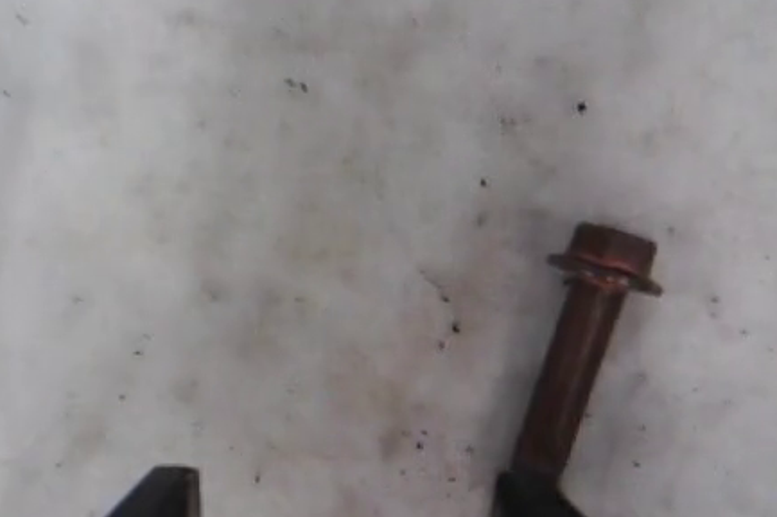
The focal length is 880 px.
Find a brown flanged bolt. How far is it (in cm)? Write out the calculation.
Position in the image: (607, 264)
Endpoints: (572, 449), (614, 230)
Apparent size = √((614 - 572)² + (449 - 230)²) = 223 px
Physical size ≈ 4.1 cm
Distance from the camera = focal length × physical size / apparent size = 880 × 4.1 / 223 = 16.2 cm
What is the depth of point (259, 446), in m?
0.185
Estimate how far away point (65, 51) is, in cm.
20.3
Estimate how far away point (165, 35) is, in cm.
19.8
